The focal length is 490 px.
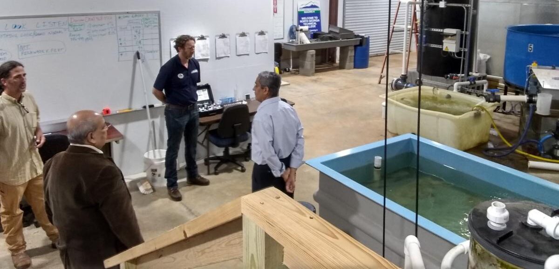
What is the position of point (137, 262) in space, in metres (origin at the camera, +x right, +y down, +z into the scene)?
(-0.66, 0.59, 2.26)

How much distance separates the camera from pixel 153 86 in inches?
203

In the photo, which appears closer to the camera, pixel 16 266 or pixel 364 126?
pixel 16 266

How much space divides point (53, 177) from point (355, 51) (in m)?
10.1

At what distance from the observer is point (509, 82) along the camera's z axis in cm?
695

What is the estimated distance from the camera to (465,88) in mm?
7422

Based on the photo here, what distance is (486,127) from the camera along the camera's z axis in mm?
6527

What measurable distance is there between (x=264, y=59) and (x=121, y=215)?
162 inches

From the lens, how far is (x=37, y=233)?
14.6ft

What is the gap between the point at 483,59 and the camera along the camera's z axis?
859cm

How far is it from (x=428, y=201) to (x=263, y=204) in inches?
152

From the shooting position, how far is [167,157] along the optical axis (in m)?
5.21

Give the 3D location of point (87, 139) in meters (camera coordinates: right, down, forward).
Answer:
(-1.01, 0.03, 2.57)

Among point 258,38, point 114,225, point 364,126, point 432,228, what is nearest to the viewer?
point 114,225

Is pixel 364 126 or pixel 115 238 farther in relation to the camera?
pixel 364 126

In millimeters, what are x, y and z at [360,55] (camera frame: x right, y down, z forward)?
(2004, -1935, 12016)

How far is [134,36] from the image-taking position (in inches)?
206

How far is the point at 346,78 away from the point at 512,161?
5.36 meters

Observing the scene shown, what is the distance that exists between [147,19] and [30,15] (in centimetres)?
116

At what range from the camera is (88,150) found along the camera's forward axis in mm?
2555

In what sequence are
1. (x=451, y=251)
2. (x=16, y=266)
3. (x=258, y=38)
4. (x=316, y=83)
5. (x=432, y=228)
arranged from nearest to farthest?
1. (x=451, y=251)
2. (x=432, y=228)
3. (x=16, y=266)
4. (x=258, y=38)
5. (x=316, y=83)

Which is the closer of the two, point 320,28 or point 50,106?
point 50,106

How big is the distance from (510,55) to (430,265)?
4601 mm
